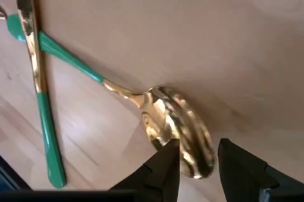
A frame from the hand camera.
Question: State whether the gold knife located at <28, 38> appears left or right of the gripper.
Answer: left

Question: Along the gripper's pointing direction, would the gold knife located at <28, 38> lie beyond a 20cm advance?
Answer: no

